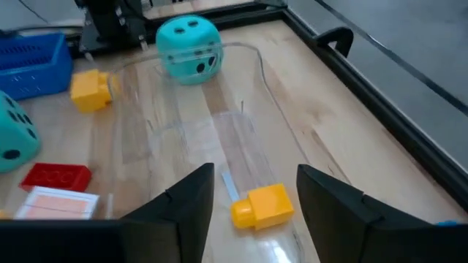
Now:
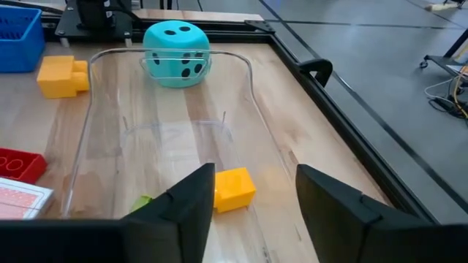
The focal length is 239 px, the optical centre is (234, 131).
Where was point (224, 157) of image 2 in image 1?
[246, 146]
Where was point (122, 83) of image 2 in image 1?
[144, 87]
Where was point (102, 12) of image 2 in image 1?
[116, 21]
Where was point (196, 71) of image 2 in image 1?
[210, 64]
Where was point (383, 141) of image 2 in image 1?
[427, 99]
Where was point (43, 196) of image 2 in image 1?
[92, 202]
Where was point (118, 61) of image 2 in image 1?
[136, 68]
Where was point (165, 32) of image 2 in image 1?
[175, 31]
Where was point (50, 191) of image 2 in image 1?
[97, 196]
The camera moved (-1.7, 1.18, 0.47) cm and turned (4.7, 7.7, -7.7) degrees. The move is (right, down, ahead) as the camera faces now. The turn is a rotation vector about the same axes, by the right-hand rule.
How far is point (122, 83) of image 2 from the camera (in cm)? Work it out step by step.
Same point in image 1: (144, 87)
Lens distortion: small
Corrected for the turn = (144, 87) rotated by (-4.7, -7.7, 7.7) degrees = (113, 91)
Parallax in x = 113 − 122 = -9 px, too small to triangulate
Depth ≈ 38.4 cm
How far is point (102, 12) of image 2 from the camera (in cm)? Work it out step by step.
Same point in image 1: (116, 21)
Lens distortion: small
Corrected for the turn = (116, 21) rotated by (-4.7, -7.7, 7.7) degrees = (94, 20)
Parallax in x = 94 − 102 = -8 px, too small to triangulate
Depth ≈ 42.8 cm
